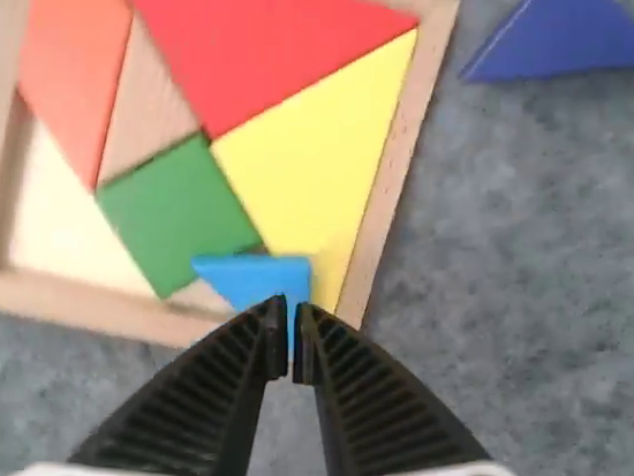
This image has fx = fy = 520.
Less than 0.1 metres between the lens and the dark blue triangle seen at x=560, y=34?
no
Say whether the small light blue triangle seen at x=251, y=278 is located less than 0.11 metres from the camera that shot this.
no
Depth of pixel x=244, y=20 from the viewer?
about 0.141 metres
